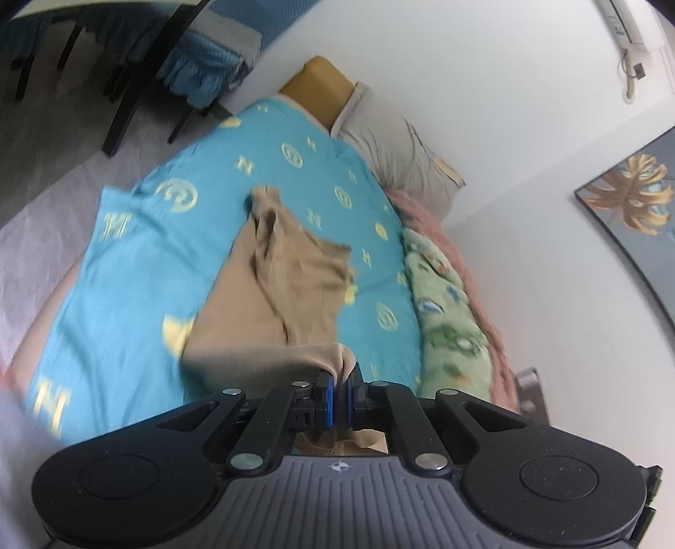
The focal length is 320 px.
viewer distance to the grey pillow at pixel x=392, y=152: 1157 millimeters
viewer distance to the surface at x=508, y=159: 1318 millimeters
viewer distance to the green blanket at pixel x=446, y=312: 919 millimeters
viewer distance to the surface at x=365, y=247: 867 millimeters
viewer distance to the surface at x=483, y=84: 1075 millimeters
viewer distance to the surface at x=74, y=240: 579 millimeters
